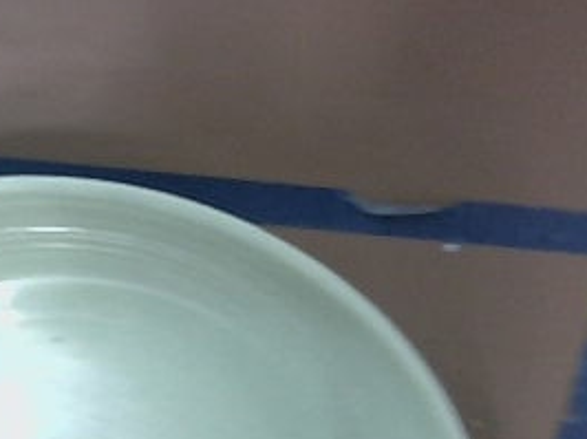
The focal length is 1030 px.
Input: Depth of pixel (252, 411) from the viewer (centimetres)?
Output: 22.9
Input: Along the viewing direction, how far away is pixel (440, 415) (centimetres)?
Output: 22.9
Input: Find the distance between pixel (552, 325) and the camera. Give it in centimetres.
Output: 24.1
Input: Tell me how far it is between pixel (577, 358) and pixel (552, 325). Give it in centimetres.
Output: 1.1
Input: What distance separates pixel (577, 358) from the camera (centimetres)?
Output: 24.4
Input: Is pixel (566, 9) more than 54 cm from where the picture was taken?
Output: no
